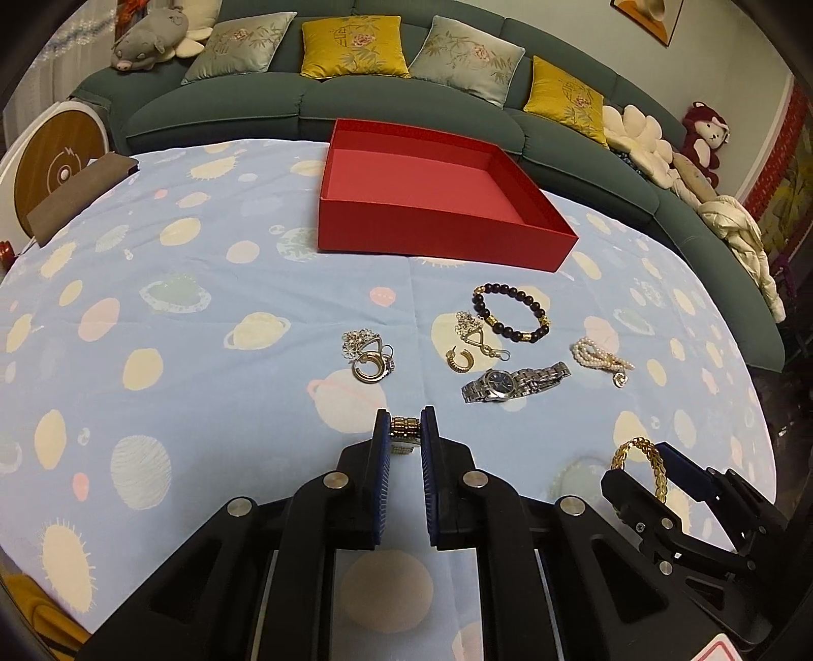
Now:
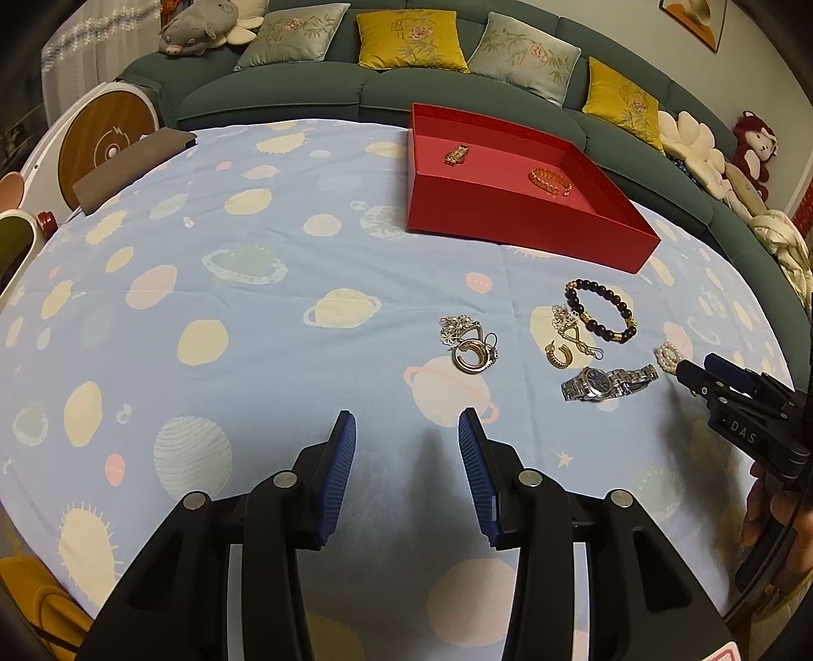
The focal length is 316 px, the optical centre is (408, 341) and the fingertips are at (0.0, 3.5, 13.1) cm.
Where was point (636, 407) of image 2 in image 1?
[546, 404]
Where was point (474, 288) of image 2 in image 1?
[378, 302]
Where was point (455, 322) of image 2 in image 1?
[355, 337]
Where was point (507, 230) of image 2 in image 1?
[415, 243]
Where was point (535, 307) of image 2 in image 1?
[439, 315]
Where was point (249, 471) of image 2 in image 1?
[187, 480]
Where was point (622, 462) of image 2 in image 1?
[531, 460]
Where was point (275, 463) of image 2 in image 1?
[204, 472]
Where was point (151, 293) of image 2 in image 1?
[98, 325]
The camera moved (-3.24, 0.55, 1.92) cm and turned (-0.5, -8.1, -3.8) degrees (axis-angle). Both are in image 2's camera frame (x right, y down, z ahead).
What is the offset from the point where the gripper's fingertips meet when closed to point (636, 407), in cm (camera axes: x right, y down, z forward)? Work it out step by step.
In image 1: (546, 404)
Lens distortion: too large to triangulate
Depth ≈ 17.1 cm
Right of the camera ≈ 15.6 cm
Down from the camera ≈ 4.5 cm
Offset = (right, down, depth) - fingertips = (15.6, 4.5, 17.1) - (0.0, 3.5, 13.1) = (15.6, 1.0, 4.0) cm
Between the fingers? no
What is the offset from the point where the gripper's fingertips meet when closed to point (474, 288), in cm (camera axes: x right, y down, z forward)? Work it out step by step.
In image 1: (378, 302)
Lens distortion: small
Corrected for the turn = (378, 302) rotated by (0.5, 8.1, 3.8) degrees = (425, 299)
Parallax in x = 425 - 474 = -49 px
Pixels from centre = 425 - 408 = 17 px
Depth = (focal length × move right - pixels from centre × move ahead) / parallax = (316 × (-3.24) - 17 × 1.92) / (-49) = (-1023.84 - 32.64) / (-49) = -1056.48 / (-49) = 21.6 cm
Right of the camera ≈ 4.6 cm
Down from the camera ≈ -3.7 cm
Offset = (right, down, depth) - fingertips = (4.6, -3.7, 21.6) - (0.0, 3.5, 13.1) = (4.6, -7.2, 8.5) cm
Between the fingers? no
